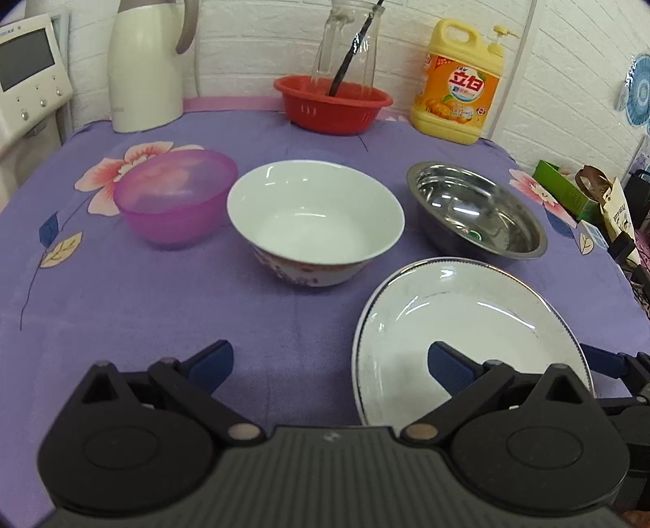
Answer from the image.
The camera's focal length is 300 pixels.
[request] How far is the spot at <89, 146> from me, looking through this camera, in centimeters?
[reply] 30.9 centimeters
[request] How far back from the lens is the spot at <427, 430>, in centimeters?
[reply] 6.0 centimeters
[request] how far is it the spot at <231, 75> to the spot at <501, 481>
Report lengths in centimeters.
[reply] 60.4 centimeters
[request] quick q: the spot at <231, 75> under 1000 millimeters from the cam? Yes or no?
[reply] Yes
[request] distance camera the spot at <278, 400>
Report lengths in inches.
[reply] 5.7 inches
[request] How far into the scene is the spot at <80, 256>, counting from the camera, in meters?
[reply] 0.178 meters
